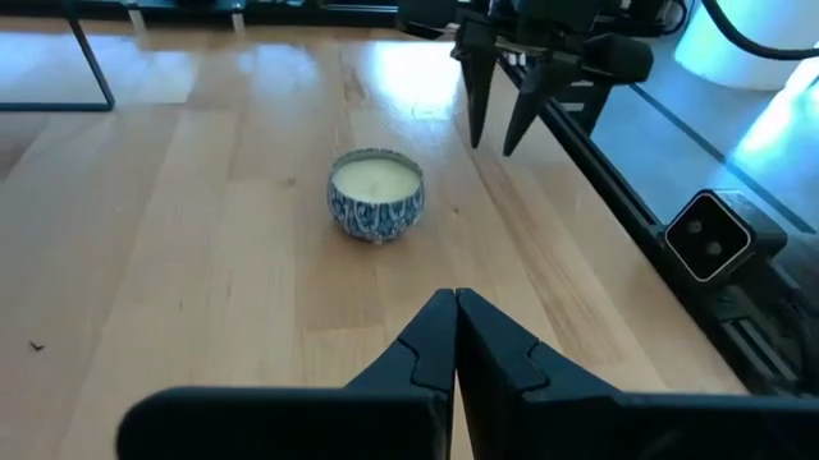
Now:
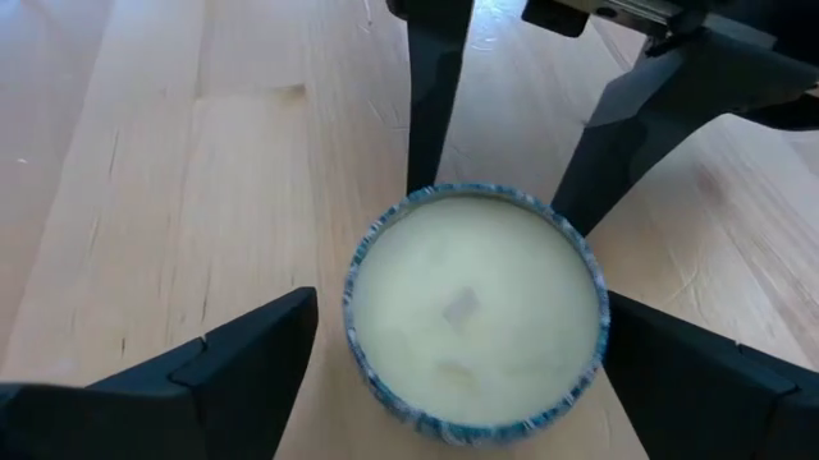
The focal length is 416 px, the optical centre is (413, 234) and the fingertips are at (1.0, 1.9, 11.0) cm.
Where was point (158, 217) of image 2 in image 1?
[201, 242]
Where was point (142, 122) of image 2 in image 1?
[194, 192]
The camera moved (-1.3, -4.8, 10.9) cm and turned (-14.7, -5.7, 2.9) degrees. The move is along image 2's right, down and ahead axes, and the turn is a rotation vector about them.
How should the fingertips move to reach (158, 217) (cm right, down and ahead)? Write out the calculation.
In image 1: (201, 242)
Lens distortion: small
With the camera's turn undone = (201, 242) rotated by (14.7, 5.7, -2.9) degrees = (244, 145)
Parallax in x = 244 - 158 = 86 px
Pixels from centre = 244 - 413 = -169 px
Depth = (focal length * move right - pixels from centre * move ahead) / parallax = (416 * (-1.3) - (-169) * 10.9) / 86 = (-540.8 - (-1842.1)) / 86 = 1301.3 / 86 = 15.1 cm
Right of the camera = (x - centre x) * depth / focal length = (158 - 413) * 15.1 / 416 = -9.3 cm
Down from the camera = (y - centre y) * depth / focal length = (217 - 234) * 15.1 / 416 = -0.6 cm
Offset = (right, down, depth) - fingertips = (-9.3, -0.6, 15.1) - (1.0, 1.9, 11.0) = (-10.3, -2.5, 4.1) cm
Between the fingers? no
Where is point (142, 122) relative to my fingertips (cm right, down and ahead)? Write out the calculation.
In image 1: (194, 192)
Lens distortion: small
With the camera's turn undone = (194, 192) rotated by (14.7, 5.7, -2.9) degrees = (229, 94)
Parallax in x = 229 - 142 = 87 px
Pixels from centre = 229 - 413 = -184 px
Depth = (focal length * move right - pixels from centre * move ahead) / parallax = (416 * (-1.3) - (-184) * 10.9) / 87 = (-540.8 - (-2005.6)) / 87 = 1464.8 / 87 = 16.8 cm
Right of the camera = (x - centre x) * depth / focal length = (142 - 413) * 16.8 / 416 = -10.9 cm
Down from the camera = (y - centre y) * depth / focal length = (122 - 234) * 16.8 / 416 = -4.5 cm
Offset = (right, down, depth) - fingertips = (-10.9, -4.5, 16.8) - (1.0, 1.9, 11.0) = (-11.9, -6.4, 5.8) cm
Between the fingers? no
